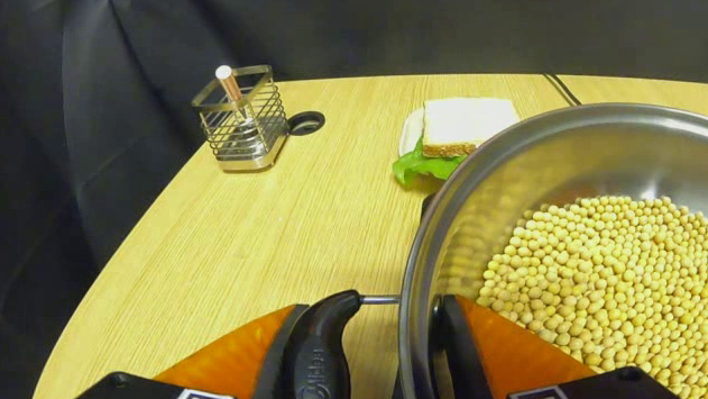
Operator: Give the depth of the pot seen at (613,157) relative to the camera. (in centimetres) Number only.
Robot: 18.5
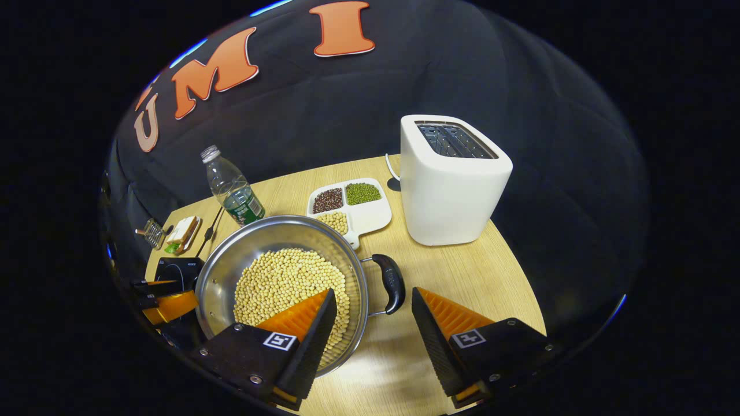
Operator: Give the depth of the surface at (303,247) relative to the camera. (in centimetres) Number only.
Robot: 23.7
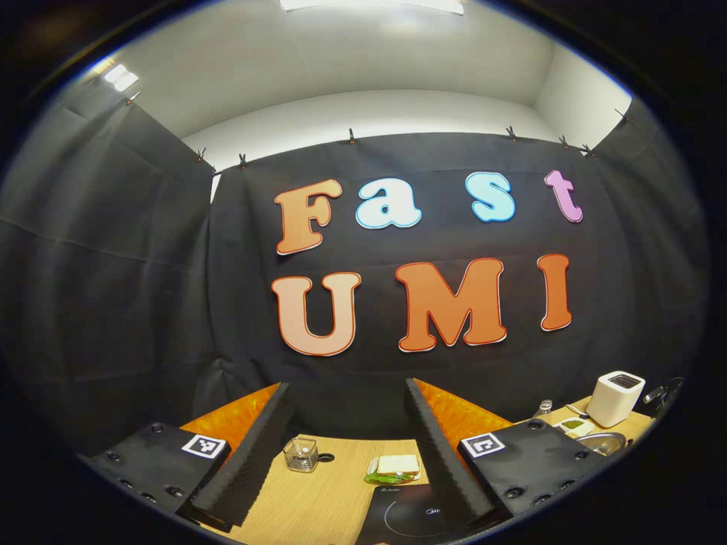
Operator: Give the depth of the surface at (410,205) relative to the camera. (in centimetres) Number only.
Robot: 78.9
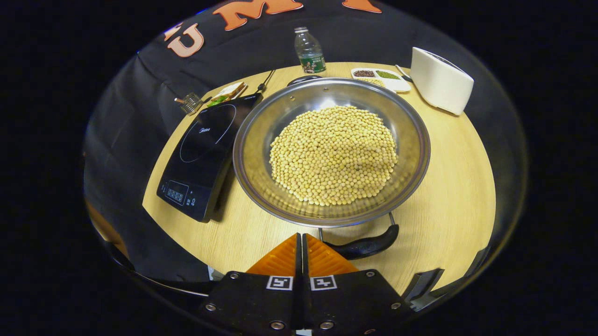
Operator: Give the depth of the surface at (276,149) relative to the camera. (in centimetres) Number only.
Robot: 24.3
